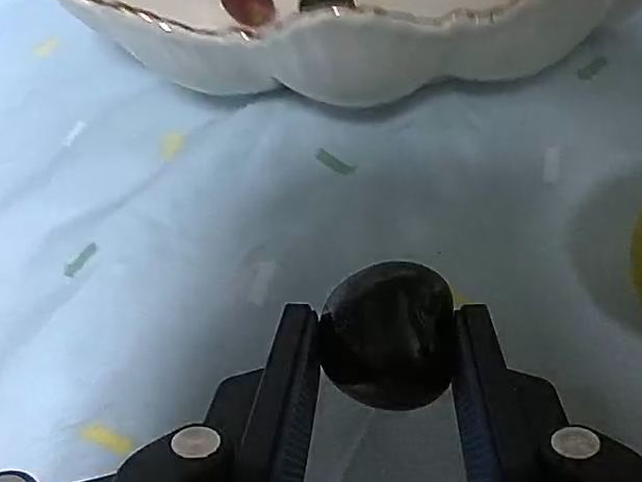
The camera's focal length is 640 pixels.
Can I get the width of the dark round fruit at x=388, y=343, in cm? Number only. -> 2.6
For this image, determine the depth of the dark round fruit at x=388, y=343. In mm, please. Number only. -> 109
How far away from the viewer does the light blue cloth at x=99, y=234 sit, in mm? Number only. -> 194
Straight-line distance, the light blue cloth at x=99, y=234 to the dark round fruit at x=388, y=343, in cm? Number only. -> 12.7
